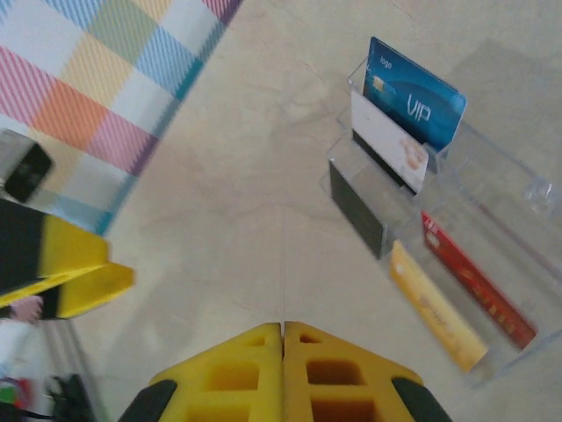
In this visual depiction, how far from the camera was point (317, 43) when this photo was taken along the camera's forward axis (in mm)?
444

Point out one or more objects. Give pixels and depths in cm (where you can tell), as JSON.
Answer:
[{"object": "blue card", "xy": [414, 95], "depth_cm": 21.5}, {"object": "white card", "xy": [391, 145], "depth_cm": 23.6}, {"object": "clear tray", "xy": [492, 189]}]

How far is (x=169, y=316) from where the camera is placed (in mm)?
433

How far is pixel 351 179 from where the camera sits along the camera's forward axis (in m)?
0.324

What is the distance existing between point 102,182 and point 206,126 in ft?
0.860

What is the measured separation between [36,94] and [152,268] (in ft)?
1.104

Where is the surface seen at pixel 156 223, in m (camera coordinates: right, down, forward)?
(-0.182, 0.017, 0.522)

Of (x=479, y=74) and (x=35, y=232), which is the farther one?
(x=479, y=74)

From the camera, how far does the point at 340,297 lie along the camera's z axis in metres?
0.305

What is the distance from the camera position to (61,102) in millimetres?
562

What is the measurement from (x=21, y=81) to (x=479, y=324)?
0.660 metres

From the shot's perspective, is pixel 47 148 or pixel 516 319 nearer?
pixel 516 319

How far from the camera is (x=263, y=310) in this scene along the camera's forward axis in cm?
34.9

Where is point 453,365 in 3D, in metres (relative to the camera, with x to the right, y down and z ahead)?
(0.123, 0.106, 0.238)

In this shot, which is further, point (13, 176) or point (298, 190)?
point (298, 190)

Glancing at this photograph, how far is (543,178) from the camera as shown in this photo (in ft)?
0.781

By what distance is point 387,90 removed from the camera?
0.781 feet

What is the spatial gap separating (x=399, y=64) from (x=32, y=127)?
57.8 centimetres
